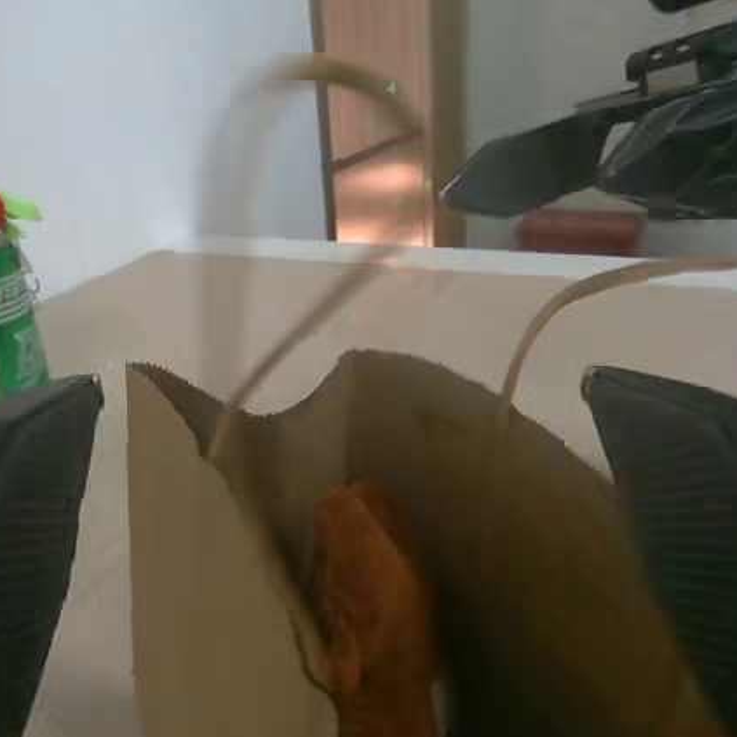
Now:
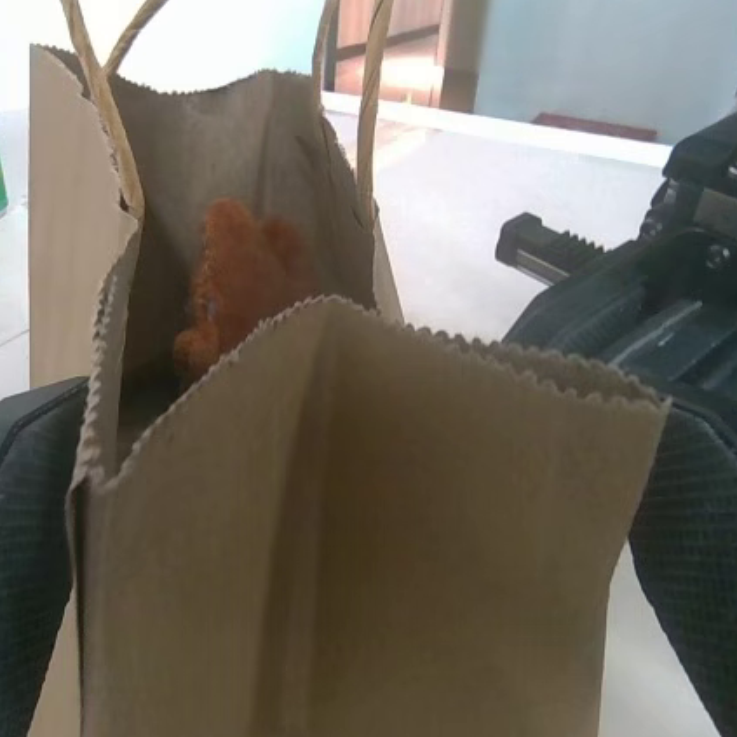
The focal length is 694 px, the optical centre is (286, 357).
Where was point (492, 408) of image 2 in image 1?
out of view
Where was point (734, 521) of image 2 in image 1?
on the gripper
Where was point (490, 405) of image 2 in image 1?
out of view
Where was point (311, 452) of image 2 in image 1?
out of view
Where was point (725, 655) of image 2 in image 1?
on the gripper
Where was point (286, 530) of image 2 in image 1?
out of view
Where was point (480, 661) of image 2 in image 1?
out of view
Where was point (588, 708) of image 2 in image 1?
out of view
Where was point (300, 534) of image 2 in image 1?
out of view
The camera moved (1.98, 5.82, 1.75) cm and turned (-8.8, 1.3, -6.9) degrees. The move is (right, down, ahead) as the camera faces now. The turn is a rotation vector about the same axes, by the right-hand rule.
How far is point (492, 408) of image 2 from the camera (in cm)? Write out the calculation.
Same point in image 1: out of view, so can't triangulate
Depth by eye ≈ 7.6 cm
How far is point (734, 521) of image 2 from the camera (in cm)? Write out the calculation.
Same point in image 1: it moves with the camera, so can't triangulate
Depth by eye ≈ 6.8 cm
